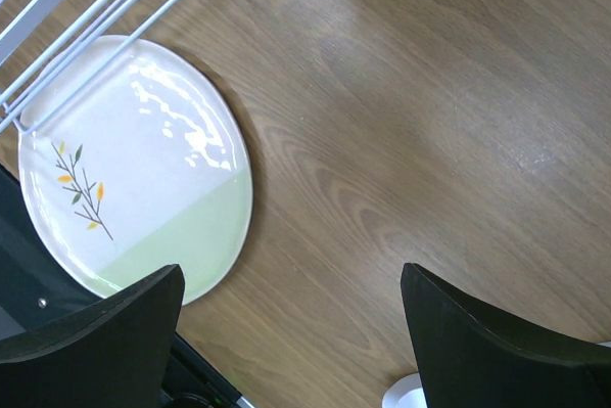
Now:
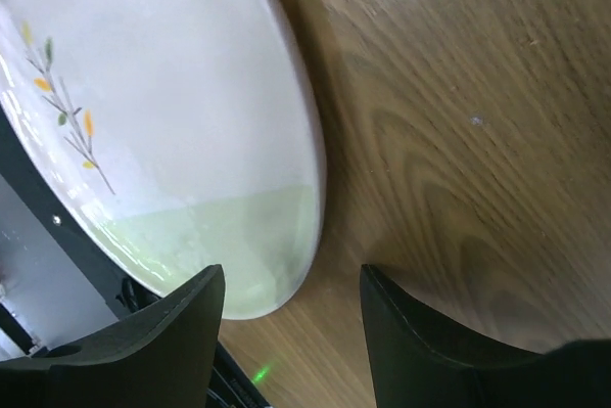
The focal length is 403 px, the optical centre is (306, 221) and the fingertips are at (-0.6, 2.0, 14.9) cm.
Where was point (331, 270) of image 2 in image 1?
[262, 225]
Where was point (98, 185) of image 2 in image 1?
[99, 238]
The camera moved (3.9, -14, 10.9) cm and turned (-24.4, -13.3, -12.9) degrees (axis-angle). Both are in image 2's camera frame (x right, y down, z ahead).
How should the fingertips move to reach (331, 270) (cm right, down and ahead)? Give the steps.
Same point in image 1: (262, 225)
Lens distortion: small
Without the rotation = (262, 225) rotated by (24.4, 13.3, 12.9) degrees = (378, 43)
Parallax in y = 43 - 270 = -227 px
Pixels from centre = 43 - 221 = -178 px
Depth = (focal length × move down - pixels from centre × move ahead) / parallax = (403 × (-14) - (-178) × 10.9) / (-227) = (-5642 - (-1940.2)) / (-227) = -3701.8 / (-227) = 16.3 cm
Right of the camera = (x - centre x) × depth / focal length = (331 - 306) × 16.3 / 403 = 1.0 cm
Down from the camera = (y - centre y) × depth / focal length = (270 - 221) × 16.3 / 403 = 2.0 cm
Offset = (right, down, depth) - fingertips = (1.0, 2.0, 16.3) - (-0.6, 2.0, 14.9) = (1.6, 0.0, 1.4) cm
Between the fingers? maybe
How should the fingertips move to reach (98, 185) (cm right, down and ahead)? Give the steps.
Same point in image 1: (99, 238)
Lens distortion: small
Without the rotation = (99, 238) rotated by (24.4, 13.3, 12.9) degrees = (214, 27)
Parallax in y = 27 - 185 = -158 px
Pixels from centre = 27 - 221 = -194 px
Depth = (focal length × move down - pixels from centre × move ahead) / parallax = (403 × (-14) - (-194) × 10.9) / (-158) = (-5642 - (-2114.6)) / (-158) = -3527.4 / (-158) = 22.3 cm
Right of the camera = (x - centre x) × depth / focal length = (98 - 306) × 22.3 / 403 = -11.5 cm
Down from the camera = (y - centre y) × depth / focal length = (185 - 221) × 22.3 / 403 = -2.0 cm
Offset = (right, down, depth) - fingertips = (-11.5, -2.0, 22.3) - (-0.6, 2.0, 14.9) = (-10.9, -4.0, 7.4) cm
Between the fingers? no
